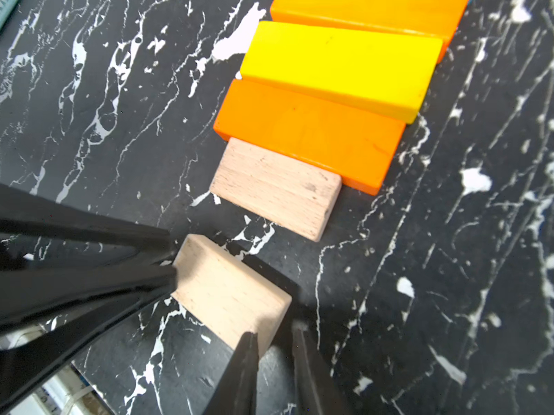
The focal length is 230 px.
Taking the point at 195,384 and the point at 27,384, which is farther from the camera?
the point at 195,384

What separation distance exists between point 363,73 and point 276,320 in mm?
109

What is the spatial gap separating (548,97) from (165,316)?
0.205 m

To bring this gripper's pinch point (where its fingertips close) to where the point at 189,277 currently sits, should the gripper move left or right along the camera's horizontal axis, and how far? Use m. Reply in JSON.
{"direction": "left", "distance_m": 0.042}

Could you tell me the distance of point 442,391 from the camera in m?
0.090

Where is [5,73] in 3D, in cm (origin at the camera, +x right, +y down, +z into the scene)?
(-26.2, -12.0, 22.4)

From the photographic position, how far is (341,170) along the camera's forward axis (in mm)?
102

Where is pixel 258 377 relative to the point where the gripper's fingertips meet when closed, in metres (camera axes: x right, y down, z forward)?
(-0.009, 0.024, 0.016)

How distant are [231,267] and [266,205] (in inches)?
1.20

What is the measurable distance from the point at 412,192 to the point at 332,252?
4.4 cm

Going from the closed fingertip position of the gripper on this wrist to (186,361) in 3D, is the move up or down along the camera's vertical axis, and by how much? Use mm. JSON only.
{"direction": "down", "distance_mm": 24}

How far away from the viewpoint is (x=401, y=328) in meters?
0.097

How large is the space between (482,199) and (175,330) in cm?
16.0

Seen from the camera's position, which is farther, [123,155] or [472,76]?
[123,155]

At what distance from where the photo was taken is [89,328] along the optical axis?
0.286 feet

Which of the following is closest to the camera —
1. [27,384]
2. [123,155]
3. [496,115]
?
[27,384]

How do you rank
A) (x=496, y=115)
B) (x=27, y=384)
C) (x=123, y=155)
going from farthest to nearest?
(x=123, y=155), (x=496, y=115), (x=27, y=384)

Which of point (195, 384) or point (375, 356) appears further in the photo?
point (195, 384)

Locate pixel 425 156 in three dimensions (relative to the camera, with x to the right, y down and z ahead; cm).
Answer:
(6.8, -2.2, 10.7)

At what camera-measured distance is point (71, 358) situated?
3.35 inches

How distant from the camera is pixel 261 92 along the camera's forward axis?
0.401 ft

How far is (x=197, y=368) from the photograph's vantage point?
11.9cm

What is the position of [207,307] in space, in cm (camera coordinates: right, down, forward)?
(-3.1, 4.2, 10.4)

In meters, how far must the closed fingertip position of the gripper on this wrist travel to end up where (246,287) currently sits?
0.025

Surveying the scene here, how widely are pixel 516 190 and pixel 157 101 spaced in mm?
201

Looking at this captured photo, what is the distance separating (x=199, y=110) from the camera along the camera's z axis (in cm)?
14.9

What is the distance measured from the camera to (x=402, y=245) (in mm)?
103
